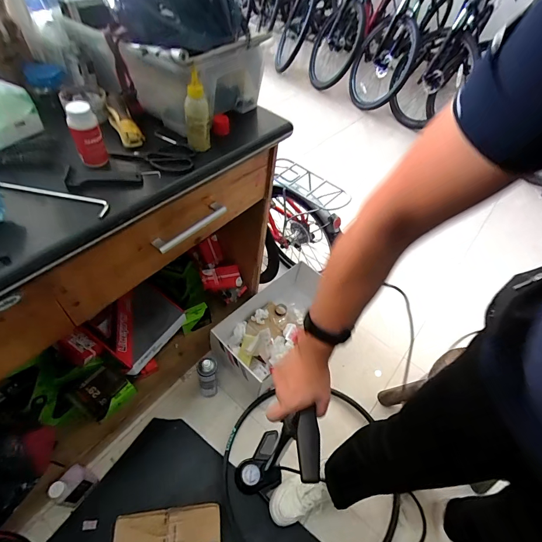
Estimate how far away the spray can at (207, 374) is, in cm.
110.4
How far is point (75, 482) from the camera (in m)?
0.899
